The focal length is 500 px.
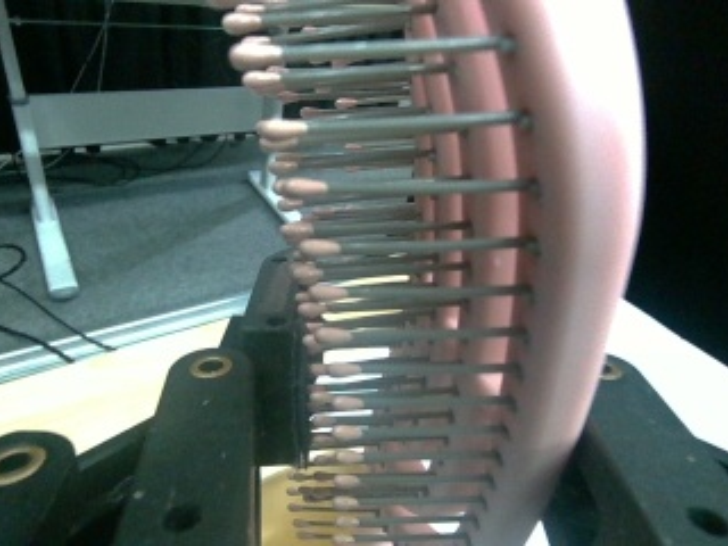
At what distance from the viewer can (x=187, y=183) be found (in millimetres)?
1804

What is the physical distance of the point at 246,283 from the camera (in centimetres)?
141.4

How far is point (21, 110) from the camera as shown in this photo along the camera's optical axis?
4.023 ft

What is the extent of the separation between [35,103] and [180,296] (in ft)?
2.176

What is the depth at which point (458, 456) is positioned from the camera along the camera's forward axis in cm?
7.3

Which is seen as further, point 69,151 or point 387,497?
point 69,151

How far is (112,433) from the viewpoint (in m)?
0.311

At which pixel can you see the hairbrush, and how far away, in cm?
(533, 283), 5.9 cm

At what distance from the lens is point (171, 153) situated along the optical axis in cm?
196.6

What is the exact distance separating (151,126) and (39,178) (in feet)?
1.171

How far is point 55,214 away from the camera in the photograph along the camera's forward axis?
1.432 m

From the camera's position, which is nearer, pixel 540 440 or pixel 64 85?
pixel 540 440

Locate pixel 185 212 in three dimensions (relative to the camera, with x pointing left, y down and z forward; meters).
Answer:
(0.611, -0.206, 1.647)

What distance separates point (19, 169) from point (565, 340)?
2018 millimetres

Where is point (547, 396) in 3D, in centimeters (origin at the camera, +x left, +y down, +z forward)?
(-2.3, 1.6, 6.4)

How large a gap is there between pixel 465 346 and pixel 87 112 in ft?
5.289

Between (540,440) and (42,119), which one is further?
(42,119)

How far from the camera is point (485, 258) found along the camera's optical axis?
0.062 meters
